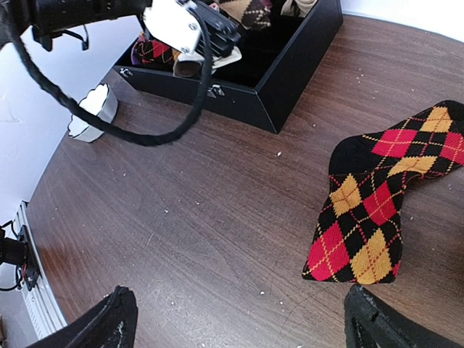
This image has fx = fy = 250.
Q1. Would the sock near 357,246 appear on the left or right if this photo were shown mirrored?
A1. left

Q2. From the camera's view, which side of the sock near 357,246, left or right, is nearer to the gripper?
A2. left

